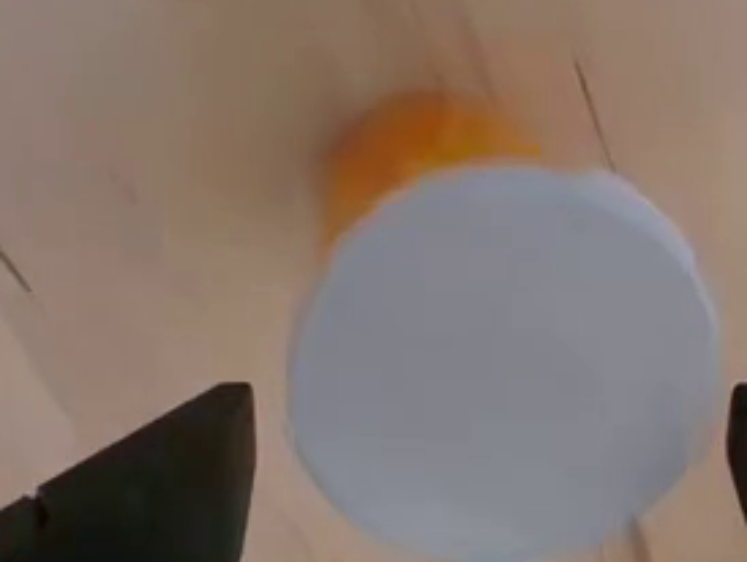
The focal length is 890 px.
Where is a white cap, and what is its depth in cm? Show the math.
Pixel: (508, 391)
Endpoints: (293, 368), (715, 368)
Span in pixels = 715 − 293 = 422 px
Actual span ≈ 4.3 cm
Distance = focal length × actual span / span in pixels = 890 × 4.3 / 422 = 9.1 cm
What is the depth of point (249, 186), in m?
0.15
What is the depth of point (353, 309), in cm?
8.5
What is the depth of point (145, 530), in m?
0.07
